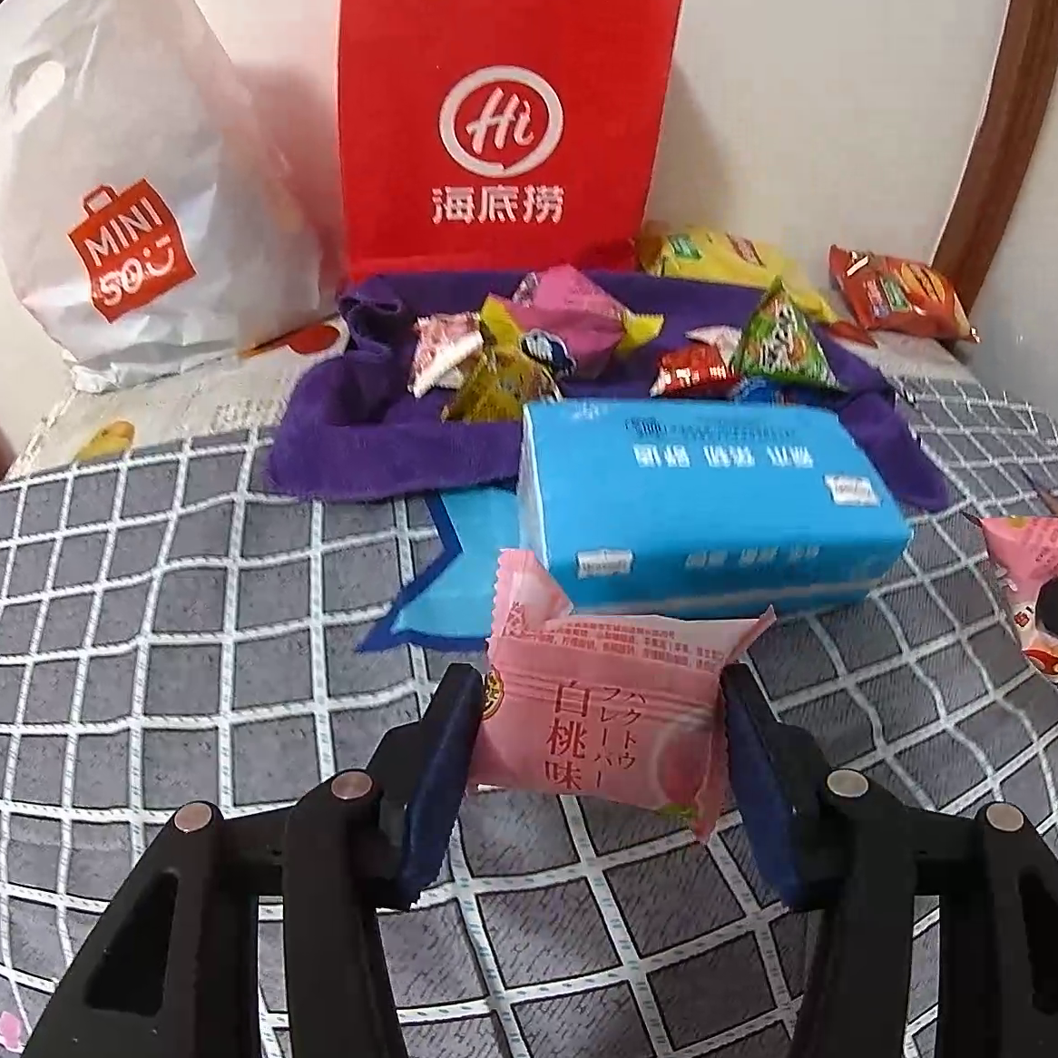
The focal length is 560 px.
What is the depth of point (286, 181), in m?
0.305
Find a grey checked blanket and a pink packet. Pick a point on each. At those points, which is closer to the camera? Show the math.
Grey checked blanket: at (145, 627), depth ~ 18.6 cm
Pink packet: at (609, 709), depth ~ 9.7 cm
Compare the depths: 9.7 < 18.6
Answer: pink packet
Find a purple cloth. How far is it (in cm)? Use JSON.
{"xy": [352, 435], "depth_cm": 23.3}
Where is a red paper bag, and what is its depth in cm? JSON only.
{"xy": [498, 102], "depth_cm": 29.0}
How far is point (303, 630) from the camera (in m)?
0.205
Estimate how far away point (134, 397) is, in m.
0.299
